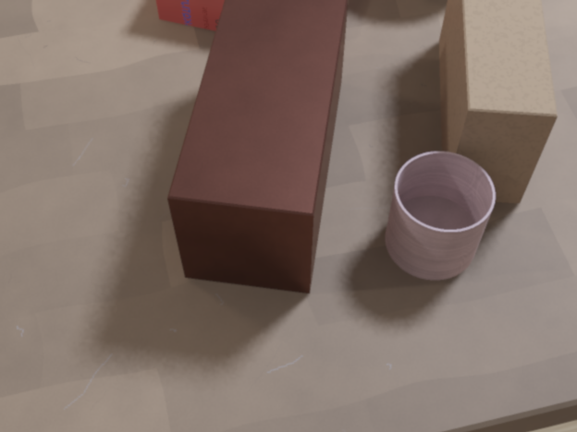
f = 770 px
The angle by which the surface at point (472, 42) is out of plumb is 90 degrees.
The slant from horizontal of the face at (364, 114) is 0 degrees.
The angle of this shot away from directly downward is 34 degrees.
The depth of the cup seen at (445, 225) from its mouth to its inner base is 3.5 centimeters.
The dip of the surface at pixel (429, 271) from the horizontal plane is 90 degrees.
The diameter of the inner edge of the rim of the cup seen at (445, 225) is 4.4 centimeters.
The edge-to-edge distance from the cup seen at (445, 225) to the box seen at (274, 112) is 3.4 centimeters.
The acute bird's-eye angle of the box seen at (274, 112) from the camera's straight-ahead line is 8 degrees.
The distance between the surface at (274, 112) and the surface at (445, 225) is 10.6 centimeters.
